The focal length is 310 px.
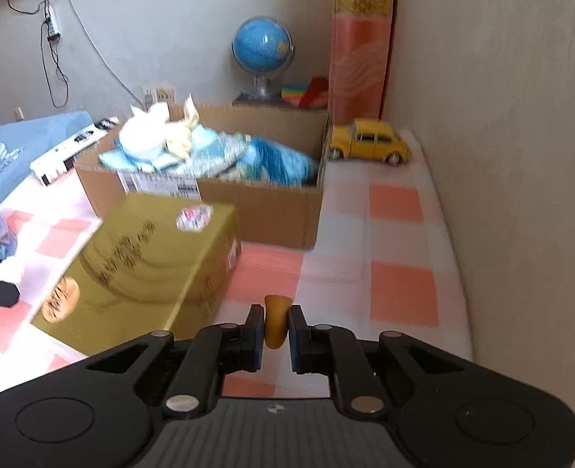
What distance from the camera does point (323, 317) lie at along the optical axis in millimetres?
216

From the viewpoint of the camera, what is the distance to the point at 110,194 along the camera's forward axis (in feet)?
0.832

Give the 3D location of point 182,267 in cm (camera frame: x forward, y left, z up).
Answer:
(17.1, 6.0, -1.9)

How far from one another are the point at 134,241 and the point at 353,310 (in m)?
0.158

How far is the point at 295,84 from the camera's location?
1137 mm

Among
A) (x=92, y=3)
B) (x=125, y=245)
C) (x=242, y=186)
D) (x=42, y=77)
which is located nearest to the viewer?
(x=125, y=245)

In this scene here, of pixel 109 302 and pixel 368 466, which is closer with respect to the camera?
pixel 368 466

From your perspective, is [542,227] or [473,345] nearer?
[542,227]

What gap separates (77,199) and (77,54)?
136.6 cm

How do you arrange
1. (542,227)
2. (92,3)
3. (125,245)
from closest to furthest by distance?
1. (542,227)
2. (125,245)
3. (92,3)

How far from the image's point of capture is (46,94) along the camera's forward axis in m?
1.238

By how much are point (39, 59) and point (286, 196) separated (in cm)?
181.4

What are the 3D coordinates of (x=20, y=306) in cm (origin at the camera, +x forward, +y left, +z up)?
(20.6, 24.7, -6.6)

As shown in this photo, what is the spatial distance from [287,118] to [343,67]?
497 mm

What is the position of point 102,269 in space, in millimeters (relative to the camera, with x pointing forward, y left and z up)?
(166, 113, -21)

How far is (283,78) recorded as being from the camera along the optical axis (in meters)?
1.131

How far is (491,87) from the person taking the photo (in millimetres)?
205

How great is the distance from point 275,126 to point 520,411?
32.4 centimetres

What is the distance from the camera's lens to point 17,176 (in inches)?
22.64

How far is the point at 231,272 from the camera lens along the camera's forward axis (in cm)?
23.4

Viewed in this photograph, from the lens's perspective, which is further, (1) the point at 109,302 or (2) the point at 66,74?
(2) the point at 66,74

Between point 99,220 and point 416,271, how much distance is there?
31.4 cm

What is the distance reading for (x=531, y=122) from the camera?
15.2 centimetres
